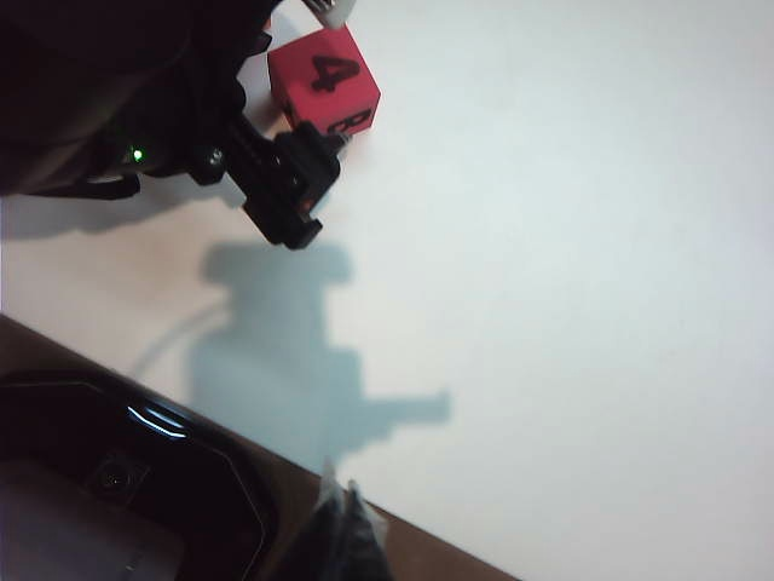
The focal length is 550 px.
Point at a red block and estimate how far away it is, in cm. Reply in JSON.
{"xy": [323, 85], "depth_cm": 32.6}
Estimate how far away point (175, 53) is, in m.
0.144
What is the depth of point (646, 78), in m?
0.422
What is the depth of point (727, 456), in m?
0.405
